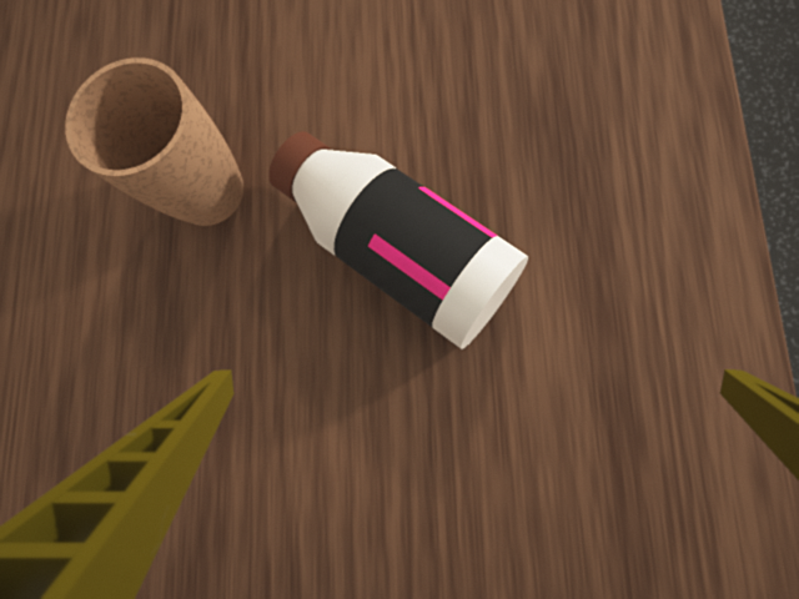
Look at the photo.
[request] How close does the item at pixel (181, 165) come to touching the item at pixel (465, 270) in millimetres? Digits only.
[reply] 20
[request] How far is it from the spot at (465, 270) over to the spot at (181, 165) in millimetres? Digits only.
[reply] 122
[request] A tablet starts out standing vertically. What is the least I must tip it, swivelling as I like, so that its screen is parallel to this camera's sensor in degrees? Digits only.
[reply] 75
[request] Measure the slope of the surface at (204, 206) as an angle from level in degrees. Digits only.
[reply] 83
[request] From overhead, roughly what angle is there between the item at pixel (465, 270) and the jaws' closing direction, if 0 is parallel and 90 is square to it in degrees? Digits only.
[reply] 38
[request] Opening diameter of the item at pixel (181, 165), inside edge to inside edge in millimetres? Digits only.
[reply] 47
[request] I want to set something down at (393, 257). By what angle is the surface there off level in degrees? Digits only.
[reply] 32
